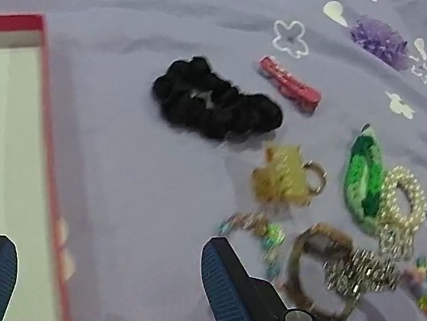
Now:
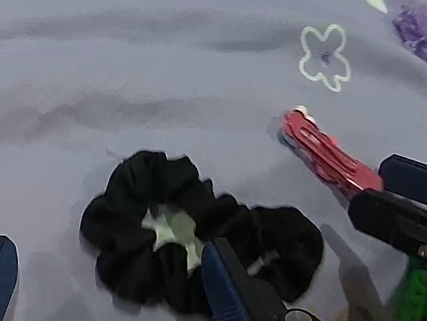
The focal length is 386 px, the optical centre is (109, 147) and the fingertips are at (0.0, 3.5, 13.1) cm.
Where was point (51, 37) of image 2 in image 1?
[130, 7]
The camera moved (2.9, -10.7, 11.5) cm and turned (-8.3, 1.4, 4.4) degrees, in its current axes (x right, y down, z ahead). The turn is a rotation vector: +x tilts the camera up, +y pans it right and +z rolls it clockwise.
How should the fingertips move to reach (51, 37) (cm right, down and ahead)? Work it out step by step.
Match in image 1: (130, 7)
Lens distortion: too large to triangulate
Estimated depth: about 16.7 cm
Right of the camera: about -2.6 cm
Down from the camera: about -4.9 cm
Offset = (right, down, depth) - fingertips = (-2.6, -4.9, 16.7) - (0.0, 3.5, 13.1) = (-2.6, -8.4, 3.6) cm
Between the fingers? no
